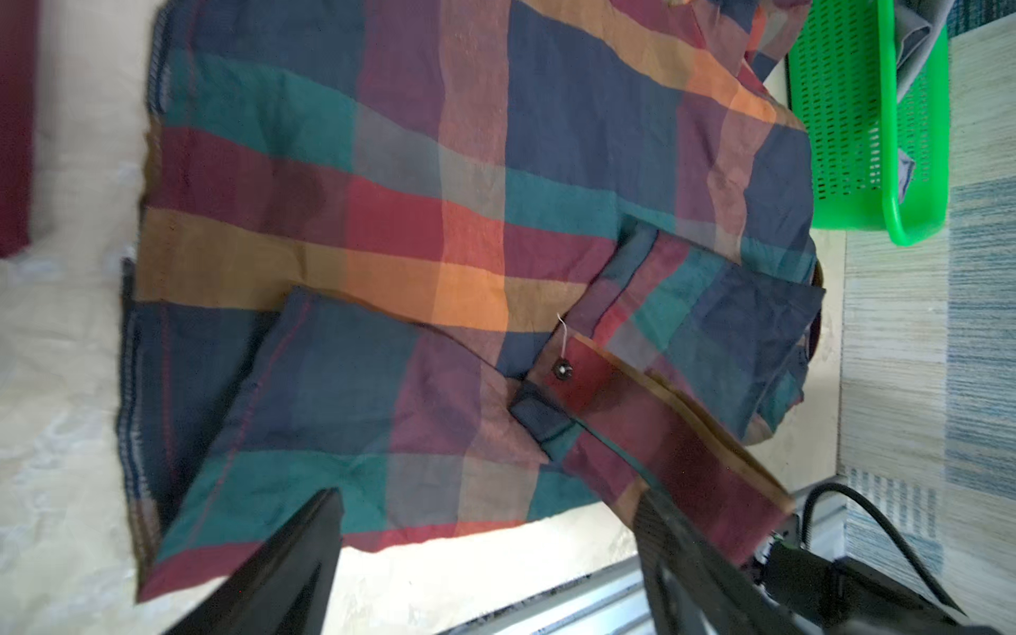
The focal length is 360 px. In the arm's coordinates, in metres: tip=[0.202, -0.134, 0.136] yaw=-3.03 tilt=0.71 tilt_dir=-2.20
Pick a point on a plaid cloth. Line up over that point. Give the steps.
Plaid cloth: at (429, 215)
Spot straight below the gripper: (376, 415)
Error right in the image ~ 0.026 m
Error up in the image ~ 0.104 m
Image right, in the arm's axes = (cos(yaw), sin(yaw)) = (cos(-3.03), sin(-3.03)) = (-0.994, -0.111)
Image up, in the arm's axes = (-sin(yaw), cos(yaw)) = (0.111, -0.994)
Move = error right * image right + error up * image up = 0.026 * (-0.994, -0.111) + 0.104 * (0.111, -0.994) = (-0.014, -0.106) m
Target = tip + move = (0.202, -0.134) + (-0.014, -0.106) = (0.188, -0.240) m
Distance to move = sqrt((-0.014)**2 + (-0.106)**2) = 0.107 m
Lined up before the move (within 0.02 m)? 0.107 >= 0.02, so no
